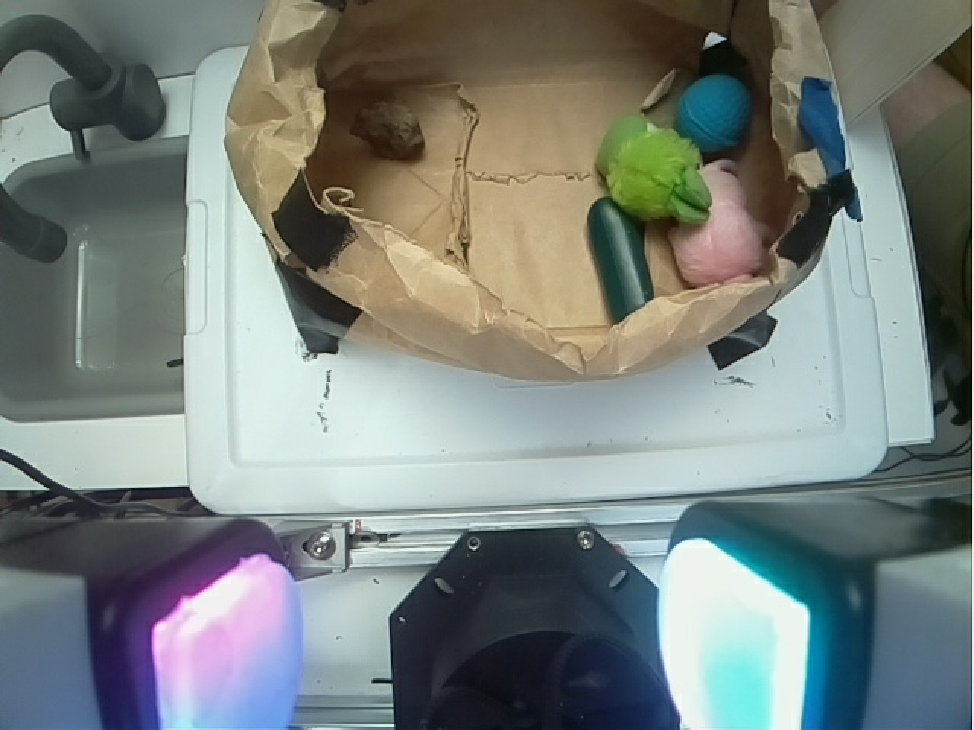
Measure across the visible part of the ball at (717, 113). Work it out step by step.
Actual size: about 4.1 cm
Edges: (687, 87), (743, 136)
Apparent size = sqrt((743 - 687)^2 + (136 - 87)^2) = 74 px
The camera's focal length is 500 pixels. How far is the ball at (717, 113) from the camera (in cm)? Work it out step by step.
Depth = focal length * actual size / apparent size = 500 * 4.1 / 74 = 27.7 cm
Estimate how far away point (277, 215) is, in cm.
17.5
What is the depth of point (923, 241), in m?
0.445
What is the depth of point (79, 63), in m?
0.263
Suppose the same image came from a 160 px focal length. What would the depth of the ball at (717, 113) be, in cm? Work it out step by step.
Depth = focal length * actual size / apparent size = 160 * 4.1 / 74 = 8.9 cm
